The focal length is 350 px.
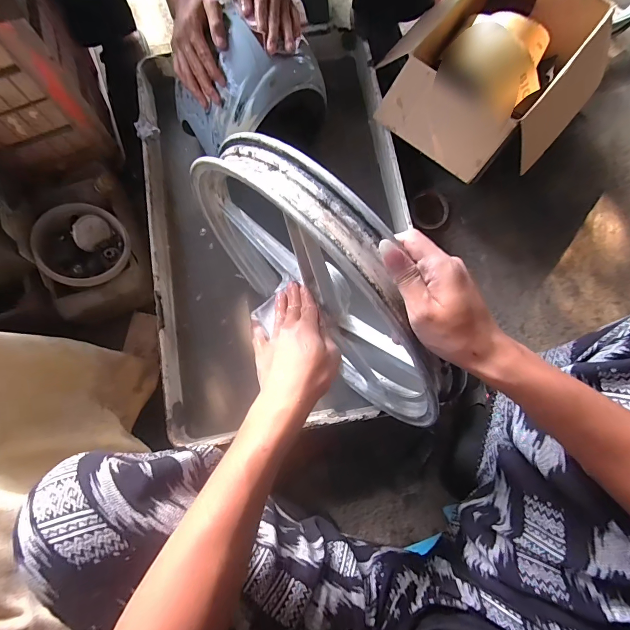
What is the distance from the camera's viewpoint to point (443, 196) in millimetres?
758

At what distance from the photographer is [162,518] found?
31.1cm

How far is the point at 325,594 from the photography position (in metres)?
0.380

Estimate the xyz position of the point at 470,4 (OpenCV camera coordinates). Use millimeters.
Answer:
(294, -588, 668)

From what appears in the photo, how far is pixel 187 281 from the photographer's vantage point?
0.693m

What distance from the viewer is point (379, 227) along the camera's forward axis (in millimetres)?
293

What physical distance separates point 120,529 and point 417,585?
13.08 inches

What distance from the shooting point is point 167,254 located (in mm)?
695

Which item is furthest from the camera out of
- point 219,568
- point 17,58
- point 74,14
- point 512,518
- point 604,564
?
point 74,14

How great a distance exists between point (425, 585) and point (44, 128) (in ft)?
3.085

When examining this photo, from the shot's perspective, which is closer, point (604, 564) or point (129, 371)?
point (604, 564)

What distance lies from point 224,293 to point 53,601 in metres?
0.489

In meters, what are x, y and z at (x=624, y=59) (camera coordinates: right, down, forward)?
(0.749, -0.617, 0.853)

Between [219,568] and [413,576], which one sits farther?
[413,576]

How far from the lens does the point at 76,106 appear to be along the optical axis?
26.16 inches

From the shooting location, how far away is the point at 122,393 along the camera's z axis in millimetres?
645

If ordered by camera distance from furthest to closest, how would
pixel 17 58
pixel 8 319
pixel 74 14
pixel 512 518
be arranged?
1. pixel 74 14
2. pixel 8 319
3. pixel 17 58
4. pixel 512 518

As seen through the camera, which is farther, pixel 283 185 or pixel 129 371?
pixel 129 371

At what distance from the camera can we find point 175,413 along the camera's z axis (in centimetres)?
61.4

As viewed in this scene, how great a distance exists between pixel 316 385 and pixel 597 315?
0.703 m

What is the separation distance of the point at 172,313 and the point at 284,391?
41.6 centimetres

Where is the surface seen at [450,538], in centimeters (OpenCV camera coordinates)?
(17.9, 29.6, 46.8)

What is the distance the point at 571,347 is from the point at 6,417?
2.349ft
